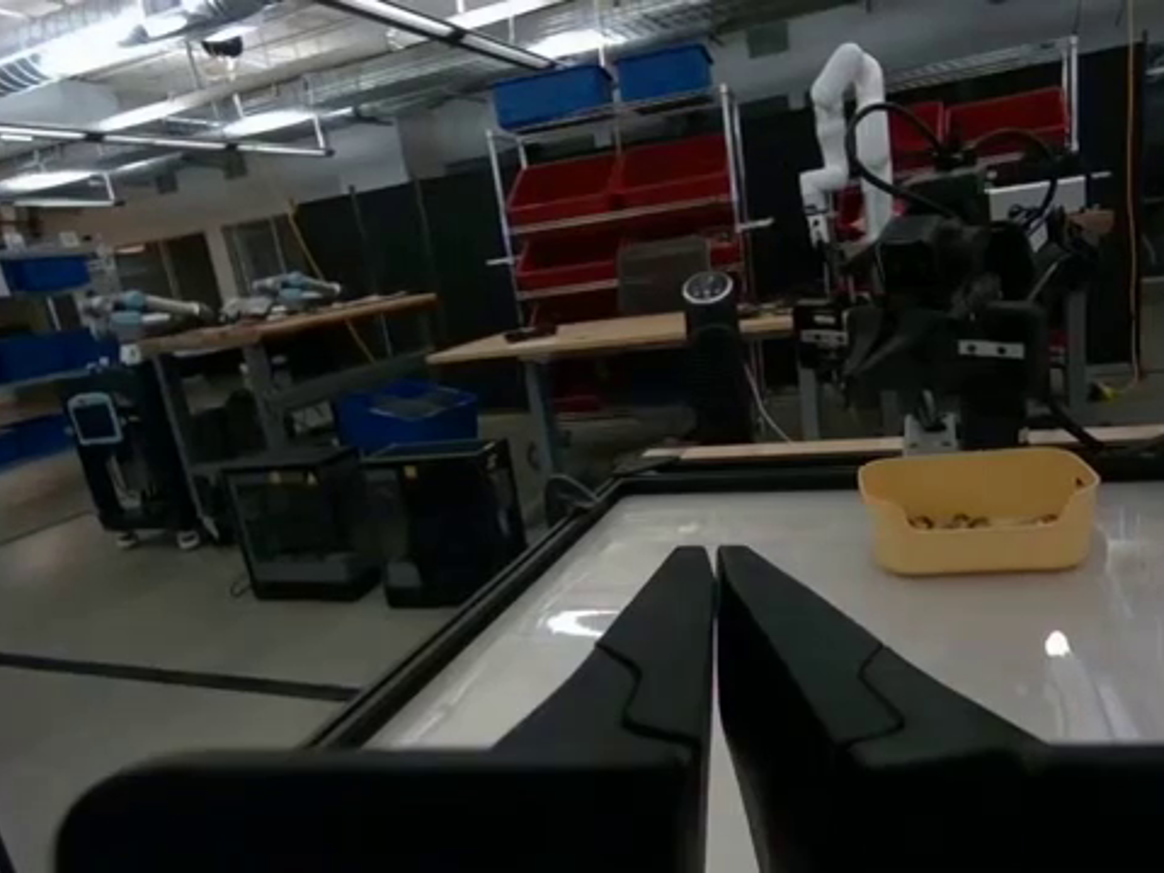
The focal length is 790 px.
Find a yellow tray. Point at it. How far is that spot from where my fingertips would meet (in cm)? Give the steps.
Where the fingertips would meet: pixel (711, 580), depth ≈ 11.0 cm
Yellow tray: pixel (1012, 483), depth ≈ 59.1 cm
Forward = object depth - fingertip depth = 59.1 - 11.0 = 48.1 cm
Right of the fingertips ≈ 27.3 cm
Down from the fingertips ≈ 1.1 cm
Distance = √(forward² + right² + down²) = √(48.1² + 27.3² + 1.1²) = 55.3 cm
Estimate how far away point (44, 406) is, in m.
4.64
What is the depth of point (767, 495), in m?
0.77
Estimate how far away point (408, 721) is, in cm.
46.7
